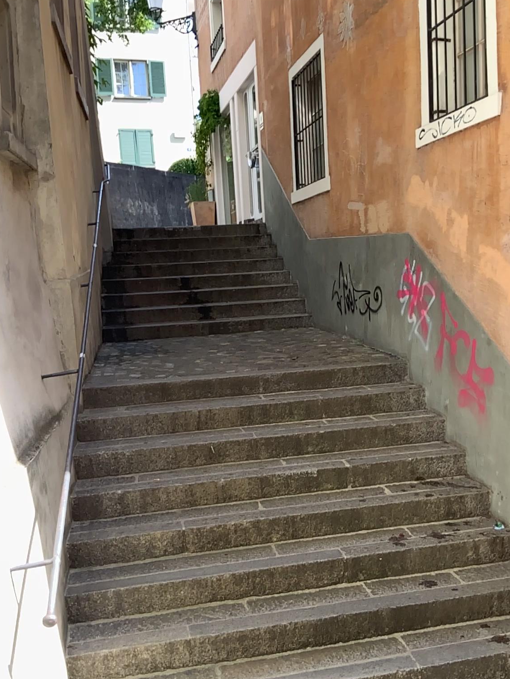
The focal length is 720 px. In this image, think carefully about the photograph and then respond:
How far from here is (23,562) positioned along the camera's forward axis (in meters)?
2.84

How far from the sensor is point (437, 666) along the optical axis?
342 cm

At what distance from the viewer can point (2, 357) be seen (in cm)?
339

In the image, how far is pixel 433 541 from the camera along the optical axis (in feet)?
13.5

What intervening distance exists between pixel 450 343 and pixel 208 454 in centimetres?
181

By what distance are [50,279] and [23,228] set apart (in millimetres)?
600

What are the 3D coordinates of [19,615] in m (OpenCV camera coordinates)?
(-0.89, 1.05, 2.70)

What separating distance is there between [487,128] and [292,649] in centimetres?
314

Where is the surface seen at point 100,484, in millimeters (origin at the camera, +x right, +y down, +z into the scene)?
(-957, 902, 4443)

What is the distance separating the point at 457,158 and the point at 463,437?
1.83 meters

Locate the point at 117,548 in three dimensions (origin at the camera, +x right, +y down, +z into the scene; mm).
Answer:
(-785, 1195, 4072)

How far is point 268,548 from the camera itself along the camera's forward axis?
13.4 feet

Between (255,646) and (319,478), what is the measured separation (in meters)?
1.28

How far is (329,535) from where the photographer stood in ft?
13.7

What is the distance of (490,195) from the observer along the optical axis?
4.26m

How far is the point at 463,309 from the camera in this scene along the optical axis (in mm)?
4630

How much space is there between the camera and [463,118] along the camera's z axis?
178 inches
